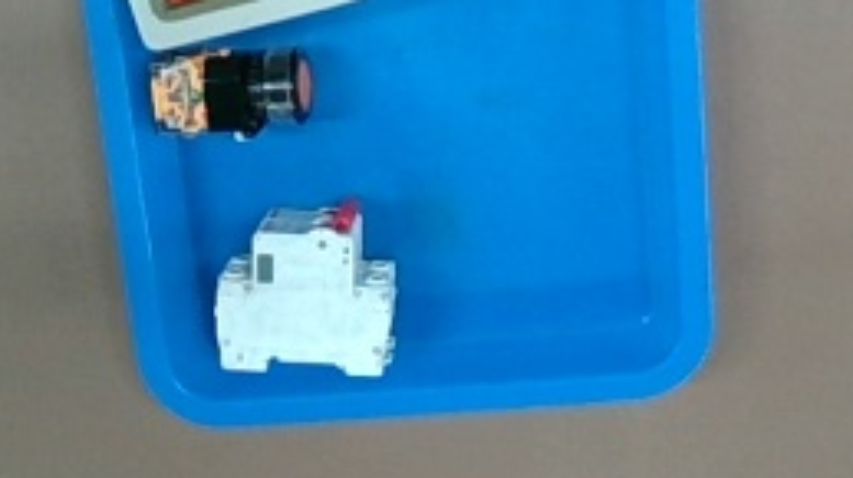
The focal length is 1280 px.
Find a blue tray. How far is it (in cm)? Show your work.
Pixel: (508, 100)
Edge pixels: (94, 65), (697, 13)
Span in pixels = √((697 − 94)² + (65 − 13)²) = 605 px
Physical span ≈ 26.2 cm
Distance from the camera = focal length × physical span ÷ span in pixels = 1280 × 26.2 ÷ 605 = 55.4 cm
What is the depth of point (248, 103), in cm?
55.7
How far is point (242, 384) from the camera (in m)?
0.592
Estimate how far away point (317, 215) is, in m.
0.589
